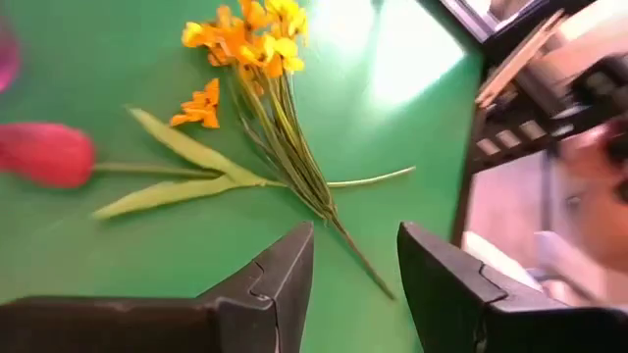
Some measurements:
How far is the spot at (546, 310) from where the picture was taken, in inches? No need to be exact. 2 inches
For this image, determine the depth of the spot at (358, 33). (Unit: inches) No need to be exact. 15 inches
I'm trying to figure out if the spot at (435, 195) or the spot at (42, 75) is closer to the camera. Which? the spot at (42, 75)
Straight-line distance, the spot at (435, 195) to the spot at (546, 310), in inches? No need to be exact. 14 inches
